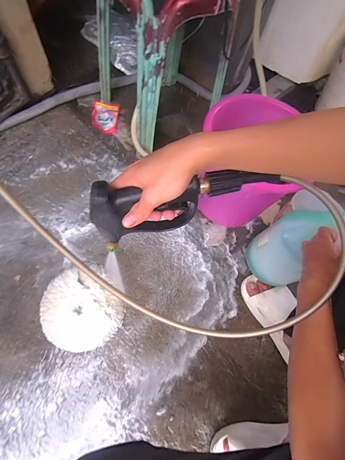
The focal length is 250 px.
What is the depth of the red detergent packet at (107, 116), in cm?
90.3
